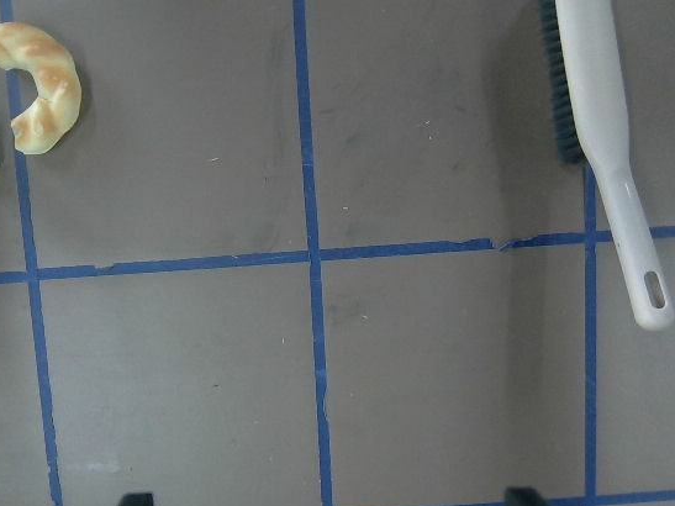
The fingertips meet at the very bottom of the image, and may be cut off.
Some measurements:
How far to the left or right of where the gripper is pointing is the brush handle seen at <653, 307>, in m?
Right 0.252 m.
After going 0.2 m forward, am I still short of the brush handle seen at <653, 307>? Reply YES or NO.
YES.
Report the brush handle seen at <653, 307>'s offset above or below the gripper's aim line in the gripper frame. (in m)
Up 0.024 m.
